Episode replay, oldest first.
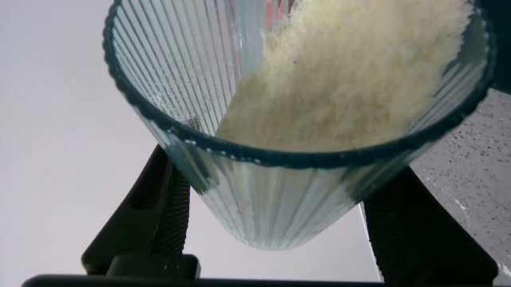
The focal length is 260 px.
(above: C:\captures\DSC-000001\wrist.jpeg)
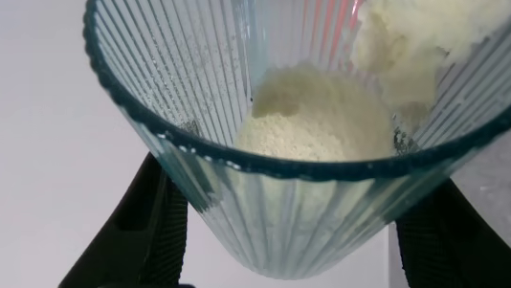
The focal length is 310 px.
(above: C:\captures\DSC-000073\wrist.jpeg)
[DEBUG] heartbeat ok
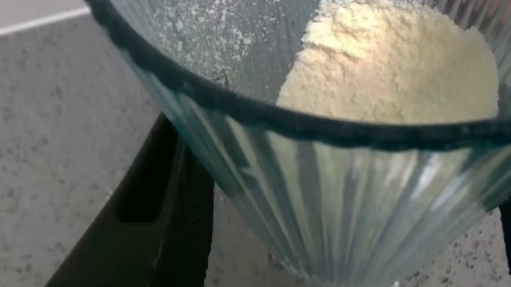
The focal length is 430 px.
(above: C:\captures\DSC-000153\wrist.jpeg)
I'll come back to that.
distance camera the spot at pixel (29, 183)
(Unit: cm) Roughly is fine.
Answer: 24 centimeters.
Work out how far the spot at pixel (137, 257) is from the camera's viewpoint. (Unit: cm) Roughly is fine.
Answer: 8 centimeters.
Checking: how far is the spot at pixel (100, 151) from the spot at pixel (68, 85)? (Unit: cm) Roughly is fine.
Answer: 5 centimeters.
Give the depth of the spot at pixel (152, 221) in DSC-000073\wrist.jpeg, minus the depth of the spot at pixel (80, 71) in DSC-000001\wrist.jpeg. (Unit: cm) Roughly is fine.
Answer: -28 centimeters.
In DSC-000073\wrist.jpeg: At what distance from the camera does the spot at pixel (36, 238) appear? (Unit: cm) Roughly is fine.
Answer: 43 centimeters.
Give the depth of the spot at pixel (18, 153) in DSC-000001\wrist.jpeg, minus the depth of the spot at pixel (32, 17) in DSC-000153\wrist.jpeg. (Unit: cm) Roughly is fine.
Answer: 7 centimeters.
